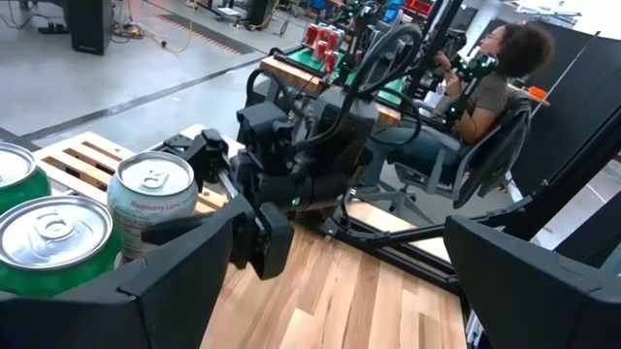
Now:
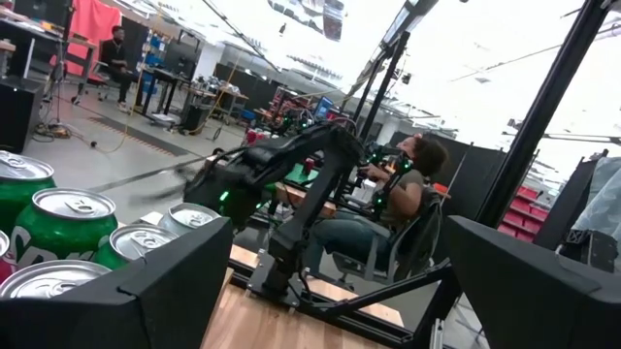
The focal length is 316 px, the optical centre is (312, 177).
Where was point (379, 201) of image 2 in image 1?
[453, 110]
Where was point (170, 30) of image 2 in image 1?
out of view
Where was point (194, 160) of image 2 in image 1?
[260, 58]
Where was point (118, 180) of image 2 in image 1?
[189, 81]
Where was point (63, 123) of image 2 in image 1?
[135, 22]
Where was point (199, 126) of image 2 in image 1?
[265, 20]
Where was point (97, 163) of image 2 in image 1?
[168, 64]
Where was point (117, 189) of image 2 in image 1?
[189, 90]
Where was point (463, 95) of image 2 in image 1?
out of view
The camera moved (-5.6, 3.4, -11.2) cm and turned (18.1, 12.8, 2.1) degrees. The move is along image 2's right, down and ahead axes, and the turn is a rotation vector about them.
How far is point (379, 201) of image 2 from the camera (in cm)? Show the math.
Same point in image 1: (453, 110)
Lens distortion: small
Corrected for the turn = (453, 110) rotated by (-18.1, -12.8, -2.1) degrees = (372, 209)
Shift in y = 209 - 201 = 8 px, too small to triangulate
Estimated depth ≈ 199.7 cm
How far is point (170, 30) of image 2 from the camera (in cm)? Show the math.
Same point in image 1: out of view, so can't triangulate
Estimated depth ≈ 536.7 cm
